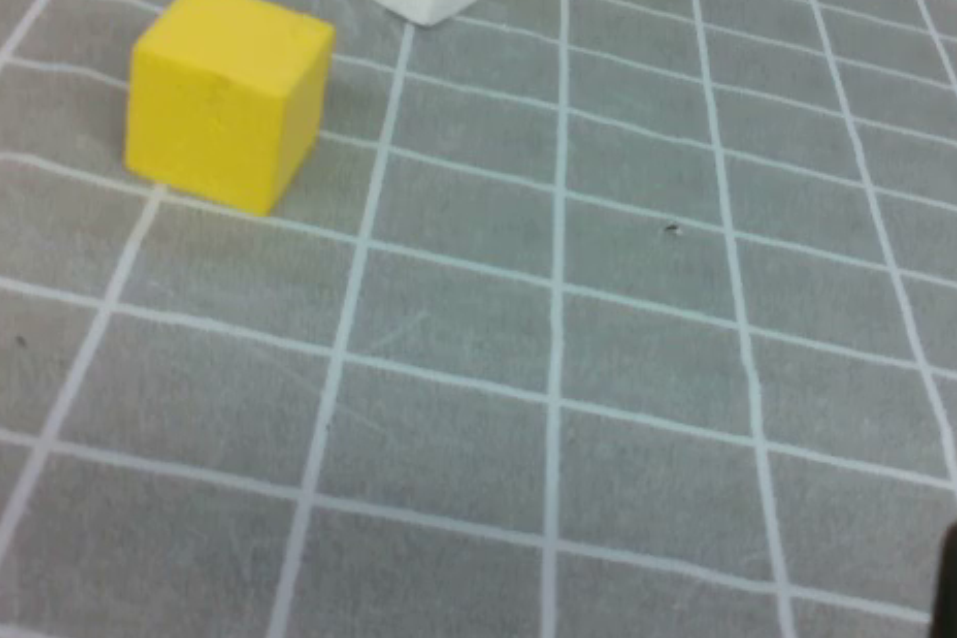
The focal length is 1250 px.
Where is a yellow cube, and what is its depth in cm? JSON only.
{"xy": [229, 69], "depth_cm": 27.4}
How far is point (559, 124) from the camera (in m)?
0.360
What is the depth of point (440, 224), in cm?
31.1
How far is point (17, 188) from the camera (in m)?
0.280
